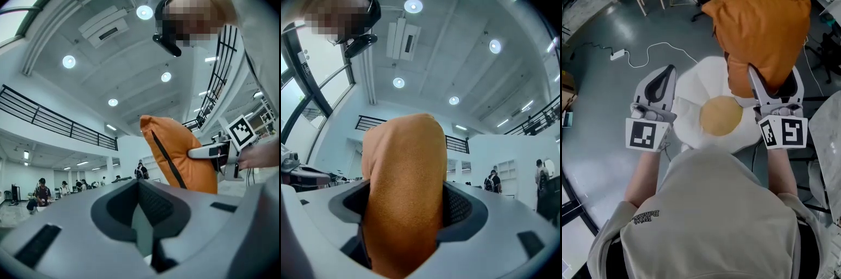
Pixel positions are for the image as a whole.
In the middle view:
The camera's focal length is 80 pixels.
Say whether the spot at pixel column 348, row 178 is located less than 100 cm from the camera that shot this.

no

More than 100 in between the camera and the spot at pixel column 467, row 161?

yes

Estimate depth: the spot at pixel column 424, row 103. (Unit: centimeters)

approx. 490.8 cm

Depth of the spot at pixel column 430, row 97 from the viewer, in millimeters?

approx. 5039 mm

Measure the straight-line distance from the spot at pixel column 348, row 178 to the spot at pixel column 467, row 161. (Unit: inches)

approx. 257.0 in

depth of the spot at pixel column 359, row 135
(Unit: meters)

approx. 2.849 m

